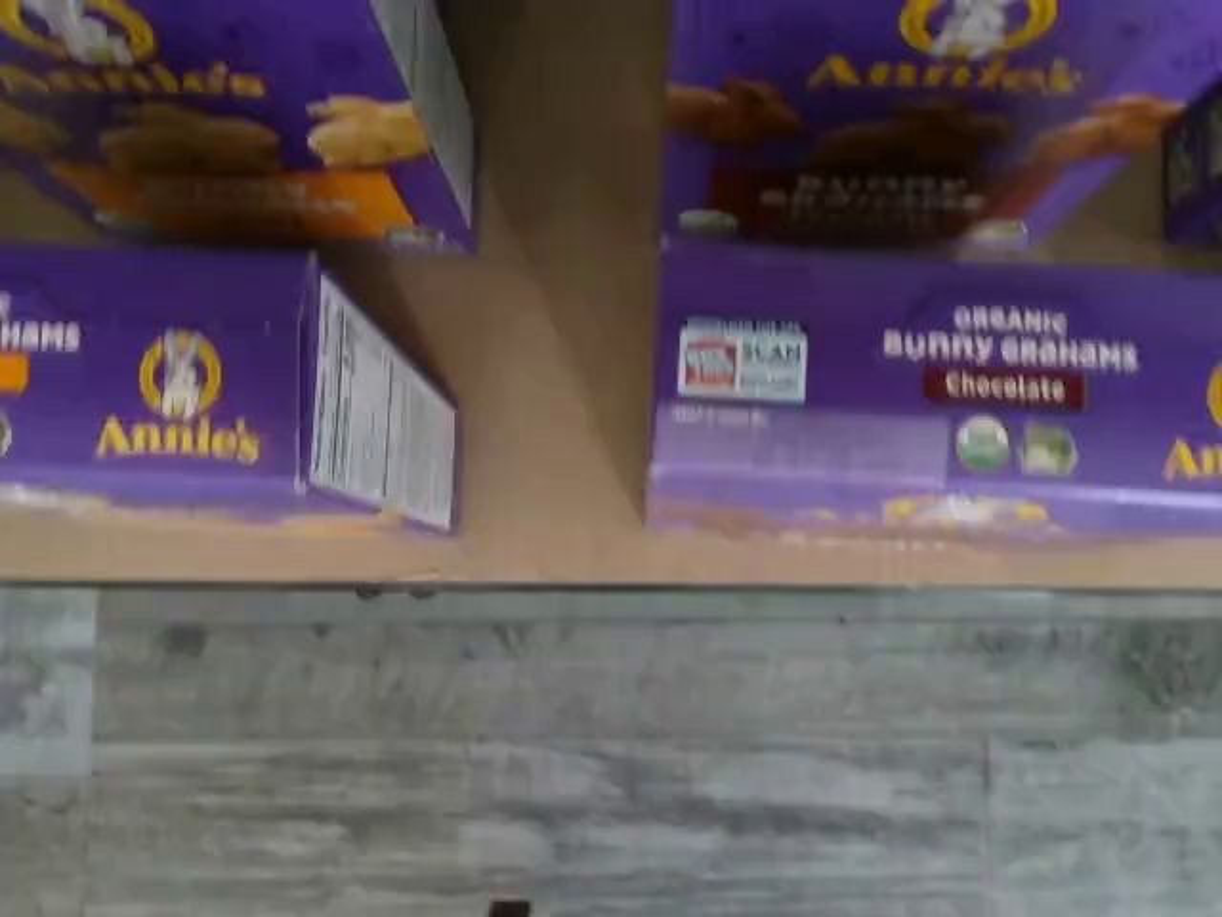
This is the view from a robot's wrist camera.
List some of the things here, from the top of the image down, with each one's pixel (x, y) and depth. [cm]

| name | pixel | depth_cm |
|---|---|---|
| purple cracker box | [214, 121] | 31.3 |
| purple cracker box | [886, 123] | 31.6 |
| purple cracker box | [249, 386] | 22.4 |
| purple cracker box | [797, 390] | 22.2 |

